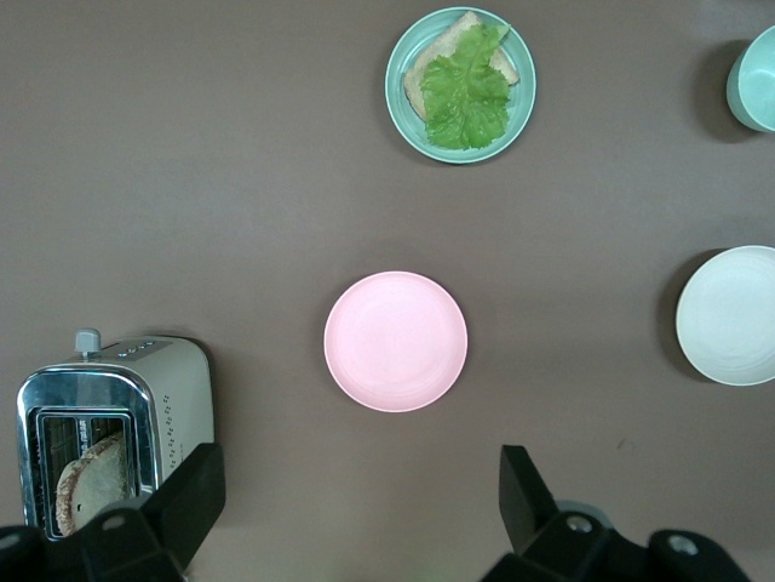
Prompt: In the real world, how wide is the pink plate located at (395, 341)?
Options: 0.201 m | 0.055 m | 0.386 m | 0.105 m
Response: 0.201 m

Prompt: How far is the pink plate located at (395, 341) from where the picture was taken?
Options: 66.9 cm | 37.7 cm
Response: 66.9 cm

